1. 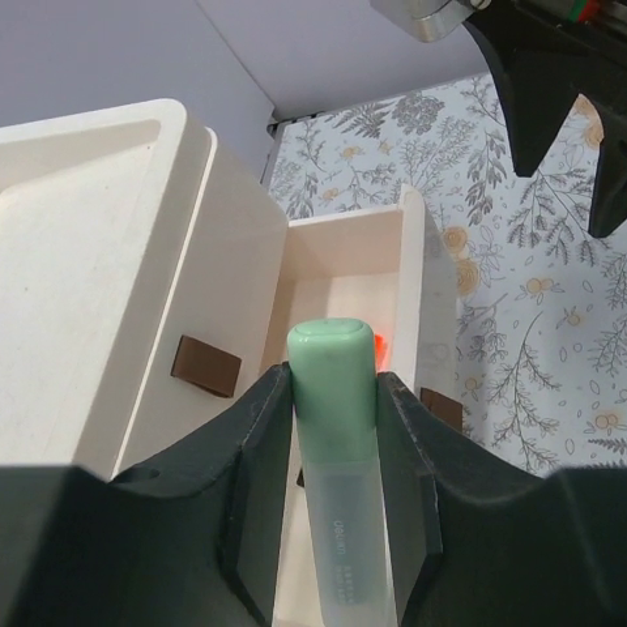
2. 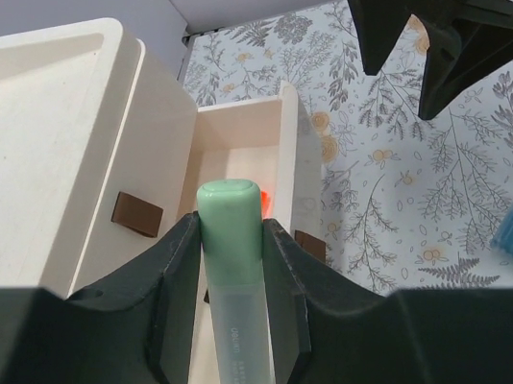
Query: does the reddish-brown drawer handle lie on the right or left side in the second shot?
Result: Left.
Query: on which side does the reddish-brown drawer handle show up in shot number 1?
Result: Left.
